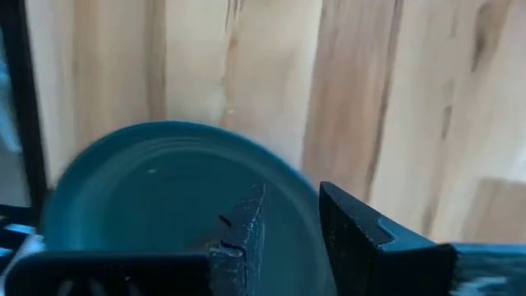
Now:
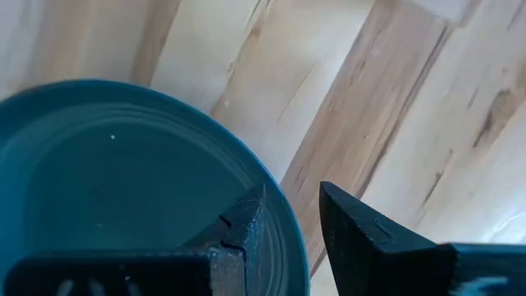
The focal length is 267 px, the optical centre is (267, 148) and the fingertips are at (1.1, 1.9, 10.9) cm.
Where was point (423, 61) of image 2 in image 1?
[391, 11]
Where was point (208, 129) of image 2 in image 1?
[222, 138]
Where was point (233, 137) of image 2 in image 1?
[244, 139]
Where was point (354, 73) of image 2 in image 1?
[331, 47]
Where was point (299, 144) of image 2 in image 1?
[305, 122]
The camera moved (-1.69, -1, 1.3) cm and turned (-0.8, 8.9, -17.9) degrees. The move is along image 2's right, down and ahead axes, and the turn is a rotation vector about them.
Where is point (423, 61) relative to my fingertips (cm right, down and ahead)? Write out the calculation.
Same point in image 1: (391, 11)
Lens distortion: small
Without the rotation = (391, 11) rotated by (0.8, -8.9, 17.9) degrees = (378, 52)
Parallax in x = 378 - 423 = -45 px
Pixels from centre = 378 - 267 = 111 px
Depth = (focal length · move right - pixels from centre · move ahead) / parallax = (267 · (-1.69) - 111 · 1.3) / (-45) = (-451.23 - 144.3) / (-45) = -595.53 / (-45) = 13.2 cm
Right of the camera = (x - centre x) · depth / focal length = (423 - 267) · 13.2 / 267 = 7.7 cm
Down from the camera = (y - centre y) · depth / focal length = (61 - 148) · 13.2 / 267 = -4.3 cm
Offset = (right, down, depth) - fingertips = (7.7, -4.3, 13.2) - (1.1, 1.9, 10.9) = (6.6, -6.2, 2.3) cm
Between the fingers? no
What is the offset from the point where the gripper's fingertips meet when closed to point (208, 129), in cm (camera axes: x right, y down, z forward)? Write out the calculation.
Same point in image 1: (222, 138)
Lens distortion: small
Without the rotation = (222, 138) rotated by (0.8, -8.9, 17.9) degrees = (185, 113)
Parallax in x = 185 - 208 = -23 px
Pixels from centre = 185 - 267 = -82 px
Depth = (focal length · move right - pixels from centre · move ahead) / parallax = (267 · (-1.69) - (-82) · 1.3) / (-23) = (-451.23 - (-106.6)) / (-23) = -344.63 / (-23) = 15.0 cm
Right of the camera = (x - centre x) · depth / focal length = (208 - 267) · 15.0 / 267 = -3.3 cm
Down from the camera = (y - centre y) · depth / focal length = (129 - 148) · 15.0 / 267 = -1.1 cm
Offset = (right, down, depth) - fingertips = (-3.3, -1.1, 15.0) - (1.1, 1.9, 10.9) = (-4.4, -3.0, 4.1) cm
Between the fingers? no
